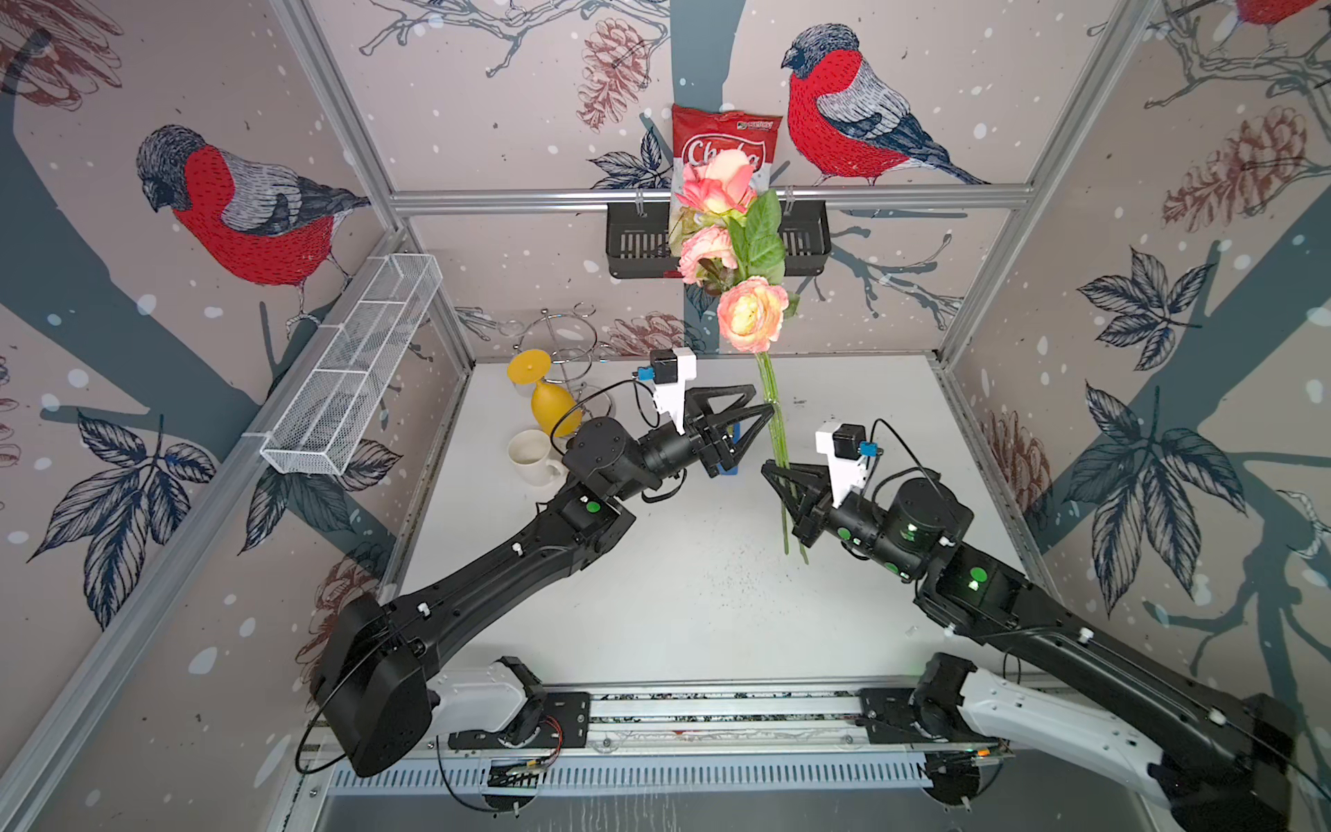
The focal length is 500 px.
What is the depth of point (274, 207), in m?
0.722
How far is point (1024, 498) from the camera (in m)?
0.999
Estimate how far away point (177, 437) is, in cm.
57.3
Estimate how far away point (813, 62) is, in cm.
81.9
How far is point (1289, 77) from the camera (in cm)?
54.5
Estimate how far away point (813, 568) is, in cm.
88.4
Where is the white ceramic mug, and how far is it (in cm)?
(528, 451), 98.4 cm
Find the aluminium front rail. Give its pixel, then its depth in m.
(798, 717), 0.759 m
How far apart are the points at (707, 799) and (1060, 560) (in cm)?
73.2
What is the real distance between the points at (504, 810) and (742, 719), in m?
0.348
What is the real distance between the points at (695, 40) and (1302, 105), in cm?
73.3
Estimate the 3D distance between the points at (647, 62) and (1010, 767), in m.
1.182
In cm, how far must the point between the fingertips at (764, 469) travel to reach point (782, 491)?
3.6
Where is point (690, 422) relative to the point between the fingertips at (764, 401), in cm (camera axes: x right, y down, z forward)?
-8.8, 2.4, -2.9
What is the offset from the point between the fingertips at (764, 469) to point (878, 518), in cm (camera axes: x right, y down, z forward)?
11.8, 4.7, -7.1
